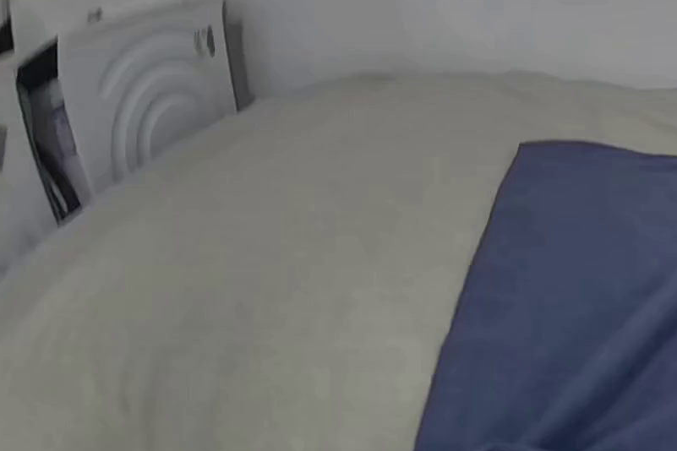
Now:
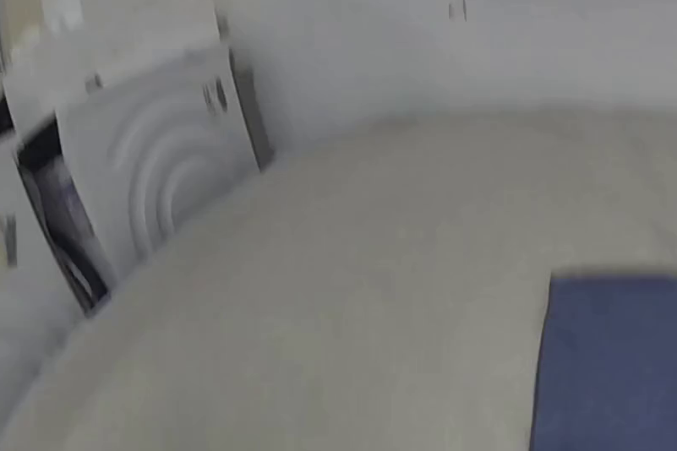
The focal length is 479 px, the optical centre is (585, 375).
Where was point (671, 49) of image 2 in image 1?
[640, 31]
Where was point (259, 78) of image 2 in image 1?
[248, 30]
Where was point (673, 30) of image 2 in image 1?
[643, 14]
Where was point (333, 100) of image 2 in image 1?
[315, 55]
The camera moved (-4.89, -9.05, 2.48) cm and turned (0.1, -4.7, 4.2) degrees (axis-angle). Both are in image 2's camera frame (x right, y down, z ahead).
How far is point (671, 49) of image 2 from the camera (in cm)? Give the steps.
Match in image 1: (640, 31)
Lens distortion: too large to triangulate
Depth: about 93.2 cm
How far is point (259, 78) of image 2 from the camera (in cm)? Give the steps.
Match in image 1: (248, 30)
Lens distortion: too large to triangulate
Depth: about 95.8 cm
